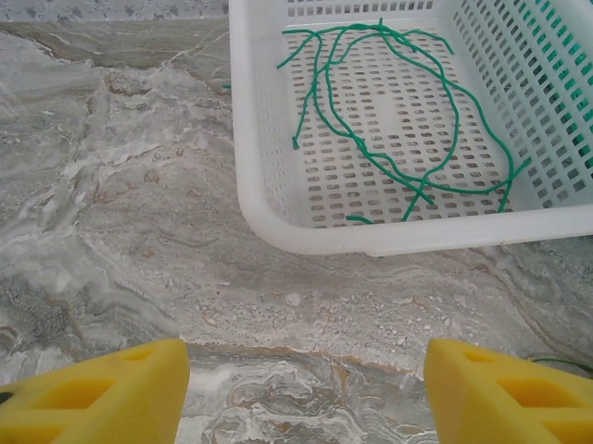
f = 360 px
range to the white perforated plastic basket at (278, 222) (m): 0.18
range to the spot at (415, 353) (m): 0.25
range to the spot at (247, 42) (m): 0.25
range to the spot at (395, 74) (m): 0.37
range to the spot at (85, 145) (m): 0.34
